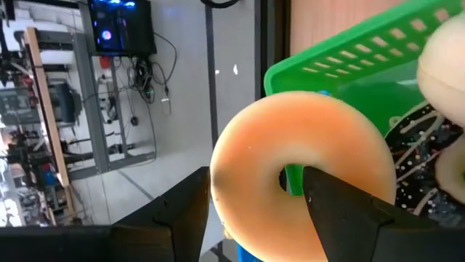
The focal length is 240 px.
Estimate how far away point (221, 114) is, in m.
1.54
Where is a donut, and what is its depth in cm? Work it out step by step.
Location: (299, 127)
Edge pixels: (229, 232), (364, 116)
Span in the image = √((364 - 229)² + (232 - 116)²) = 178 px
Actual span ≈ 8.1 cm
Depth = focal length · actual span / span in the image = 240 · 8.1 / 178 = 10.9 cm
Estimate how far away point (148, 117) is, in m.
2.37
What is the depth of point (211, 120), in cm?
163.5
